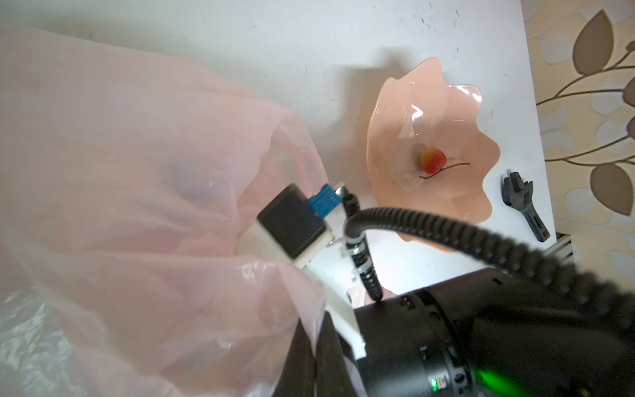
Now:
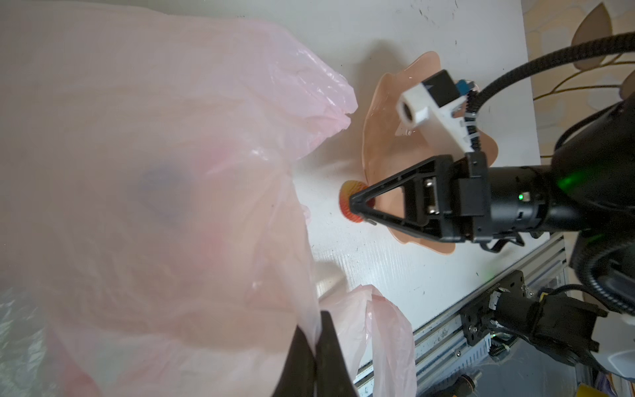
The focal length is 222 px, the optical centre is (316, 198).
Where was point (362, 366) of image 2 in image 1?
hidden
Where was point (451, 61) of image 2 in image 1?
[453, 66]
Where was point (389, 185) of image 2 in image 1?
moved
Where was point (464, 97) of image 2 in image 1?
moved
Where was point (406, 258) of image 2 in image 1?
[410, 258]
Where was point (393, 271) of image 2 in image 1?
[397, 270]
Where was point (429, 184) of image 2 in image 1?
moved
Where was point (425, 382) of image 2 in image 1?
hidden
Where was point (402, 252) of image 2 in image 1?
[406, 252]
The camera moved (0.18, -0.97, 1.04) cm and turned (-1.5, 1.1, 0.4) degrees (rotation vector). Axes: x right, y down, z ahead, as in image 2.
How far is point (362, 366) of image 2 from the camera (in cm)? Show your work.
Match in image 1: hidden, so can't triangulate
Depth ≈ 32.2 cm
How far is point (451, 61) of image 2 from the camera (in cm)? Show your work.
Match in image 1: (453, 66)
Lens distortion: small, but non-square pixels can throw off triangulation
Depth ≈ 40.2 cm
